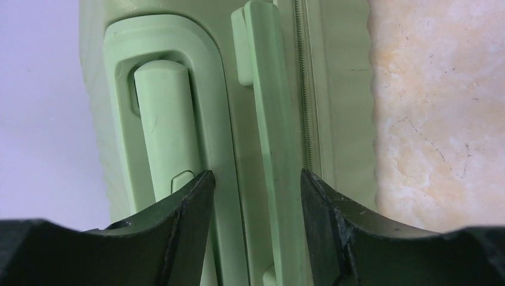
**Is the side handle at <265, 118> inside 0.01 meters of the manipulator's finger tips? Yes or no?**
no

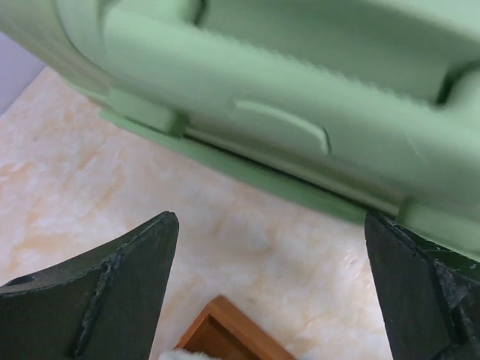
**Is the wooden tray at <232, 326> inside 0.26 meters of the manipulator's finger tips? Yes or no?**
yes

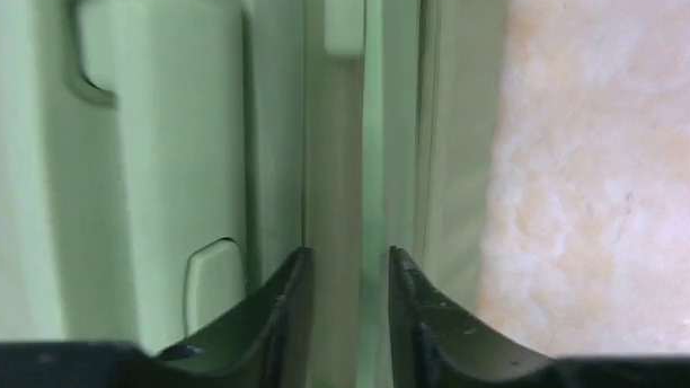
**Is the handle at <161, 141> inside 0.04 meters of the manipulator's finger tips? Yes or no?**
no

